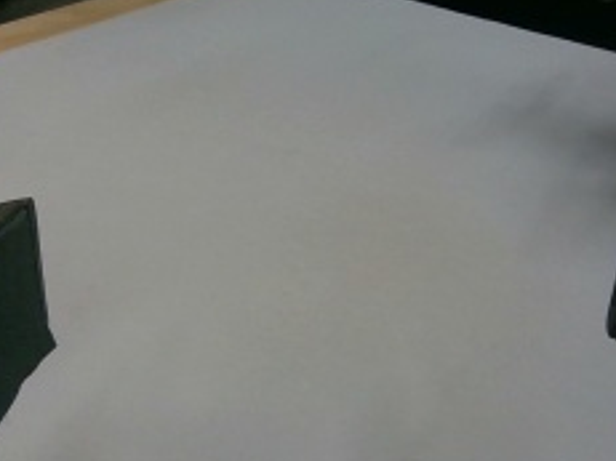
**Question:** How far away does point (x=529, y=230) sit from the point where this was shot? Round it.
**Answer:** 12 in

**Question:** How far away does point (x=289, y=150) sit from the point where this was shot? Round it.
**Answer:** 14 in

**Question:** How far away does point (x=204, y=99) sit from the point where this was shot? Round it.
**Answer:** 15 in

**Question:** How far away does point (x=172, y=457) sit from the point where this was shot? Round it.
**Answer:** 8 in

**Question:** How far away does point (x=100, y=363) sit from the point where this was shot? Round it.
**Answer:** 8 in

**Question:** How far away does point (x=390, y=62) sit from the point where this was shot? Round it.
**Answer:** 18 in

